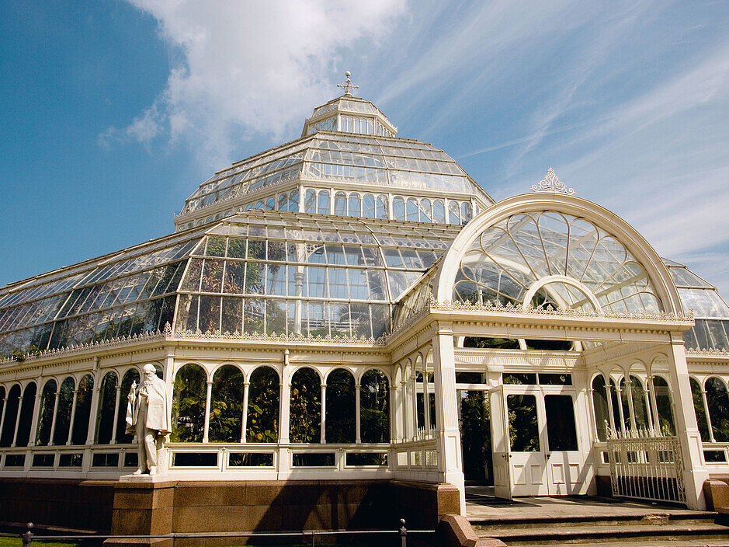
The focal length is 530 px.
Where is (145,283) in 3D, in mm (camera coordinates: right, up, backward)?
(-7316, -320, -17674)

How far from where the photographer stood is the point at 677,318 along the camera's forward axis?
14.4m

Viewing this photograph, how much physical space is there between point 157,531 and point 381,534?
5.70m

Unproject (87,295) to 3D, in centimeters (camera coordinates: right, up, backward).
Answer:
(-1012, -80, -1927)

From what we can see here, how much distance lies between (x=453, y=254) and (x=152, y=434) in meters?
9.00

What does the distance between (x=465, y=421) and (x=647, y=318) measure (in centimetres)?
834

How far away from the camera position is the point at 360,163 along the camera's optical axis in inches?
1094

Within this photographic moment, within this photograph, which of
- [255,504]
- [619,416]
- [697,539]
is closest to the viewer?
[697,539]

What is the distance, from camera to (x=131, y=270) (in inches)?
743

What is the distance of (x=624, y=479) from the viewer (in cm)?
1575

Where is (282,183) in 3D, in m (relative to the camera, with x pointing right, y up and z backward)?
(-4.05, 4.45, -26.39)

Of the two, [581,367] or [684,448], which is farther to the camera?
[581,367]

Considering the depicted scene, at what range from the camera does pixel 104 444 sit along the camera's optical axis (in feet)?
52.6

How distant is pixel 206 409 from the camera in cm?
1521

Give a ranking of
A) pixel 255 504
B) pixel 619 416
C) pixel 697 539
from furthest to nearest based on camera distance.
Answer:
1. pixel 619 416
2. pixel 255 504
3. pixel 697 539

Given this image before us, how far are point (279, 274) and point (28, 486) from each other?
10.3 meters

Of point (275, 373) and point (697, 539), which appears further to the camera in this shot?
point (275, 373)

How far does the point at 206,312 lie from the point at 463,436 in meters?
10.7

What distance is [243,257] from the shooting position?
57.4ft

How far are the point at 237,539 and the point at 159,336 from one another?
235 inches

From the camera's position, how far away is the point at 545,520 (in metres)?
11.6

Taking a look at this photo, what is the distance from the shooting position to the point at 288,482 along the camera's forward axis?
48.3ft

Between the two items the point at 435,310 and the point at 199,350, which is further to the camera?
the point at 199,350
